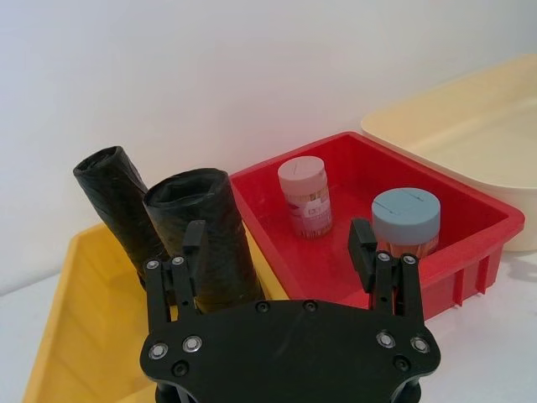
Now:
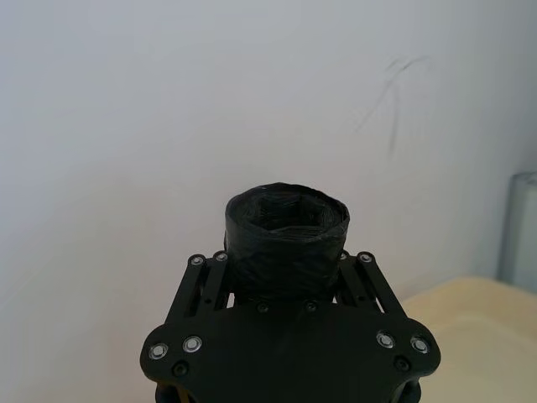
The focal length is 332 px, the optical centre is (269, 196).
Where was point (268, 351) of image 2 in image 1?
on the gripper
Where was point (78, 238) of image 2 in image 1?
[98, 17]
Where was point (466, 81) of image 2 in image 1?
out of view
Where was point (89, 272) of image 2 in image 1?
[118, 52]
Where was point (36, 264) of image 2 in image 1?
[70, 44]
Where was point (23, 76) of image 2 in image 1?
out of view
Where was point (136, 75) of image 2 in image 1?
out of view
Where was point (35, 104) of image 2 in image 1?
out of view
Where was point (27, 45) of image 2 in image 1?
out of view
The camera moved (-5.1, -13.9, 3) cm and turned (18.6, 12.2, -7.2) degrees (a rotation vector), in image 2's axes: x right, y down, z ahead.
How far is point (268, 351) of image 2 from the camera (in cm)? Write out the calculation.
Match in image 1: it moves with the camera, so can't triangulate
Depth by eye ≈ 10.1 cm
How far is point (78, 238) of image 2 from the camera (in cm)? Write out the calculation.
Match in image 1: (98, 17)
Lens distortion: small
Without the rotation = (98, 17) rotated by (-18.6, -12.2, 7.2) degrees = (45, 102)
Parallax in y = 102 - 238 = -136 px
Pixels from centre = 102 - 196 = -94 px
Depth = (focal length × move down - pixels from centre × move ahead) / parallax = (332 × (-13.9) - (-94) × 3) / (-136) = (-4614.8 - (-282)) / (-136) = -4332.8 / (-136) = 31.9 cm
